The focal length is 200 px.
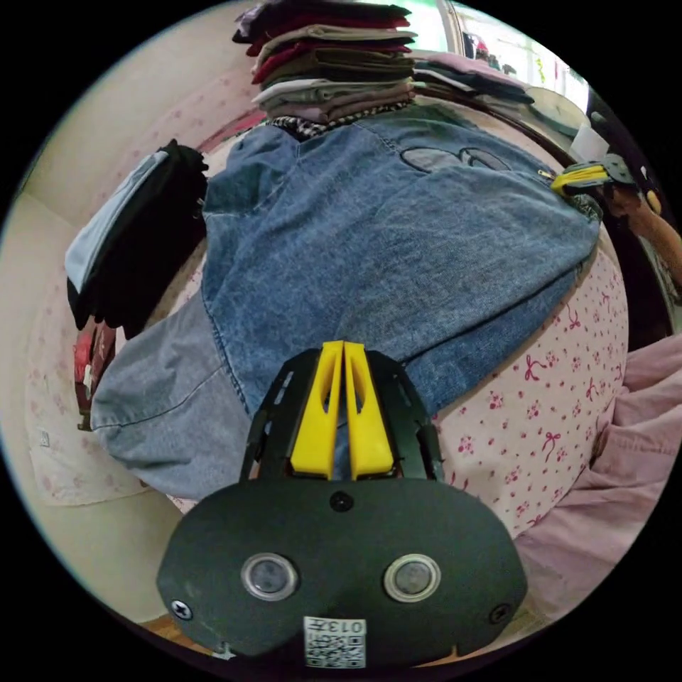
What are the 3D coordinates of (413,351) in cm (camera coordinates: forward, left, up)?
(16.8, -6.0, -0.4)

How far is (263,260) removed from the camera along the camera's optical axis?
9.88 inches

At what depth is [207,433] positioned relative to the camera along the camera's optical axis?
0.723 ft

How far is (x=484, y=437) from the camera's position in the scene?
0.539 feet

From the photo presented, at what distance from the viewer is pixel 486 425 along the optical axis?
166 millimetres

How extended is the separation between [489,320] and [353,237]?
0.601 feet

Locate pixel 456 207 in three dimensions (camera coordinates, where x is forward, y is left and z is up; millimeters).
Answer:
(181, -134, 165)

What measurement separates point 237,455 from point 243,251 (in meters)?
0.279

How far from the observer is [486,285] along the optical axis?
16.2 centimetres

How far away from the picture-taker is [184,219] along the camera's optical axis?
271 millimetres

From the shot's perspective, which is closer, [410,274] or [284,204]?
[410,274]

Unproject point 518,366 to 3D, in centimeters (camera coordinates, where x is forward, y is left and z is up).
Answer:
(16.8, -19.2, -2.2)

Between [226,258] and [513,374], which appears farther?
[226,258]

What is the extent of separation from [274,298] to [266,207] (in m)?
0.199

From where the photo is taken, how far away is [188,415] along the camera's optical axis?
234mm

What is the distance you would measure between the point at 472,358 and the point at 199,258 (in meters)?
0.470

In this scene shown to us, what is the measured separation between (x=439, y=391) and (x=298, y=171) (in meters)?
0.415

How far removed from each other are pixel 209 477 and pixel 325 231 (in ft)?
1.167

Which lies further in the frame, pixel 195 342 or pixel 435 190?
pixel 195 342

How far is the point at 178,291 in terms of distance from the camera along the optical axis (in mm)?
313

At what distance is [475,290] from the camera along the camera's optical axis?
164 millimetres
